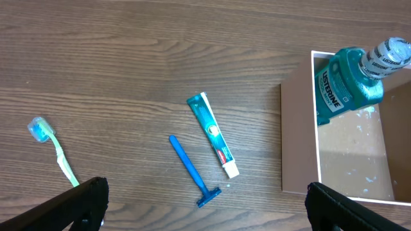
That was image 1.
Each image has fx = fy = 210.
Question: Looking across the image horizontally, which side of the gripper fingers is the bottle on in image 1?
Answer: Right

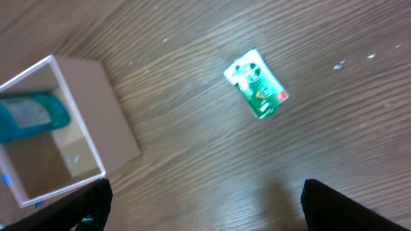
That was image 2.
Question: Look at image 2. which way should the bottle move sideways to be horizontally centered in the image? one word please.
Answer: Right

